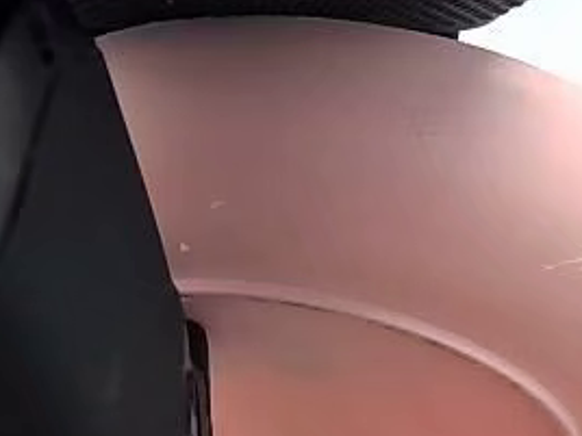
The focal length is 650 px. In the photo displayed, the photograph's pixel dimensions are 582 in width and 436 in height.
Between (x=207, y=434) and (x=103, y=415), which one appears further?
(x=207, y=434)

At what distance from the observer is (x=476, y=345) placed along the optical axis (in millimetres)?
96

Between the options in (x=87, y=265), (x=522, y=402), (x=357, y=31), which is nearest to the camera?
(x=87, y=265)

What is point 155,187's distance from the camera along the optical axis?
90 millimetres

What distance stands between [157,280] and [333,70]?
0.118 ft

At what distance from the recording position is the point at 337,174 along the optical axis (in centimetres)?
8.9

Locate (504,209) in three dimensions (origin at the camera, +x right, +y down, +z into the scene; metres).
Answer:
(0.030, -0.001, 0.091)

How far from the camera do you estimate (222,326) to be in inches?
5.38

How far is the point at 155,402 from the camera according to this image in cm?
7.6

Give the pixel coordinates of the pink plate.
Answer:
(474, 278)

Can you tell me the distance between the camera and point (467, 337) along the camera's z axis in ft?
0.313

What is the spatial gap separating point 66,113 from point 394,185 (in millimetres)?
46

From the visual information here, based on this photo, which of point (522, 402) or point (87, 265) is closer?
point (87, 265)

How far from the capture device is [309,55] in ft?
0.285

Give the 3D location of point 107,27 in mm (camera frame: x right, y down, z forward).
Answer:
(-23, -24, 79)

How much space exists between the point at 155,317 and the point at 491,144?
50 millimetres

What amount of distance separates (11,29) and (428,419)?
0.415 feet

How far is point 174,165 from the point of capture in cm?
8.9
